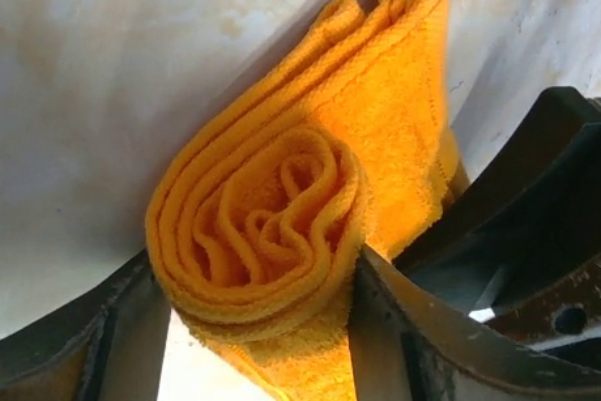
Estimate how far the orange towel @ (315, 174) sits to the left or right of the gripper tips. (Unit: mm) Just the number. Positive means right.
14

In this picture, how far from the camera is the orange towel @ (315, 174) in mm? Just the number.
133

